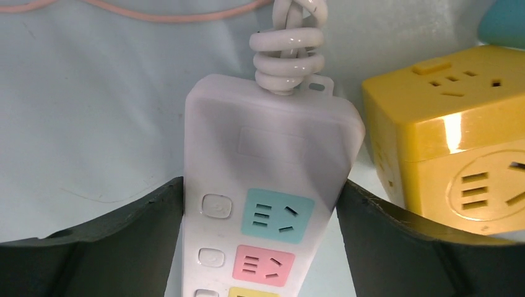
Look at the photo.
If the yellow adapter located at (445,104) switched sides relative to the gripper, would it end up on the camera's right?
No
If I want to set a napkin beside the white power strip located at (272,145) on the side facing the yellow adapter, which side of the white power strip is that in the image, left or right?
Right
